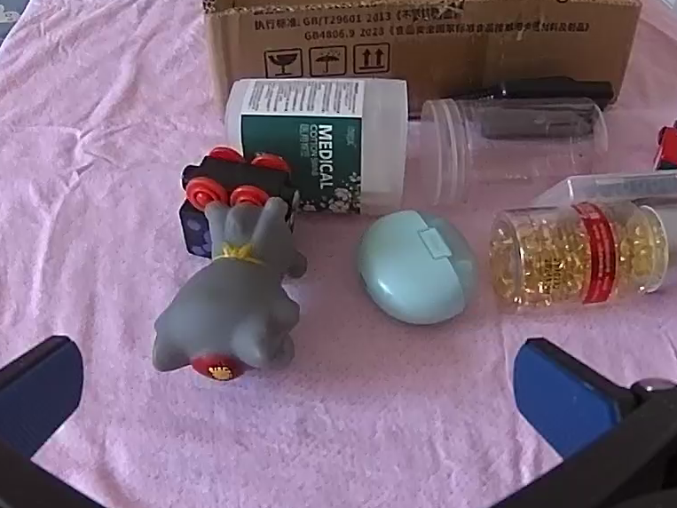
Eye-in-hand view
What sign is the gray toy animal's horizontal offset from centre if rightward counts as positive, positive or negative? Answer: negative
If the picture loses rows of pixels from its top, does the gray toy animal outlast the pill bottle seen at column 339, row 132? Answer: yes
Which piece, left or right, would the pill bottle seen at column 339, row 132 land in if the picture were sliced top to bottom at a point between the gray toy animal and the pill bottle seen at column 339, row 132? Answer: right
